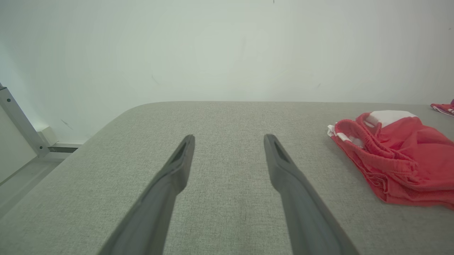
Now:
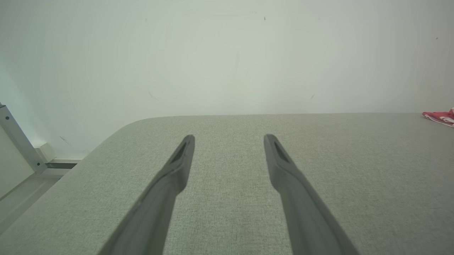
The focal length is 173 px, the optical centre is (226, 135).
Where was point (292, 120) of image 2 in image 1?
[299, 107]
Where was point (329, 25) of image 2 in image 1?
[341, 10]
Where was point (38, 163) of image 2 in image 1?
[41, 147]
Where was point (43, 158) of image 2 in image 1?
[45, 142]
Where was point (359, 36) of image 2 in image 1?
[371, 23]
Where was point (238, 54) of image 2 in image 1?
[245, 38]
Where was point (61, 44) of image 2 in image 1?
[62, 24]
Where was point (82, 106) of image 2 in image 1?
[84, 89]
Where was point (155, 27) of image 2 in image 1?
[160, 8]
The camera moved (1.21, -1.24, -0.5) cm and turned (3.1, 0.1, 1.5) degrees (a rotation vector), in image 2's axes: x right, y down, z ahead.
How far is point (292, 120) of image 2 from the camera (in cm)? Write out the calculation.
In image 1: (299, 107)
Lens distortion: small
Corrected for the turn = (299, 107) rotated by (-3.1, -0.1, -1.5) degrees = (297, 115)
Disparity in x = 297 - 292 = 5 px, too small to triangulate
Estimated depth: about 43.7 cm
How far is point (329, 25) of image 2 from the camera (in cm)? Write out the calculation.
In image 1: (341, 10)
Lens distortion: too large to triangulate
Estimated depth: about 52.8 cm
